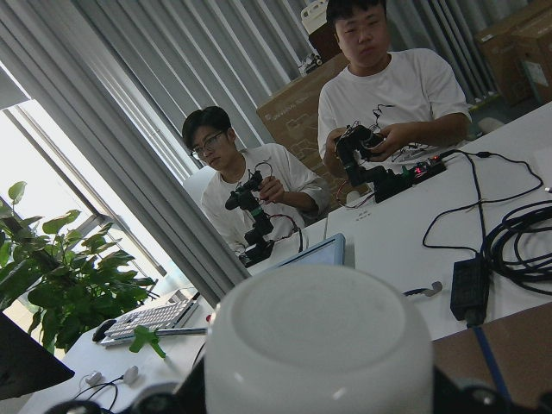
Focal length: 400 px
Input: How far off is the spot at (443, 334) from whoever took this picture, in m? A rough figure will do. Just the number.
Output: 0.62
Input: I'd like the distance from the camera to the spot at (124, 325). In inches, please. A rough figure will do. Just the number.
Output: 55
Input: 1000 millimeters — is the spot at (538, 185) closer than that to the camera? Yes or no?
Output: yes
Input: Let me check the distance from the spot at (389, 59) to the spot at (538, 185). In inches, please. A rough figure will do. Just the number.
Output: 33
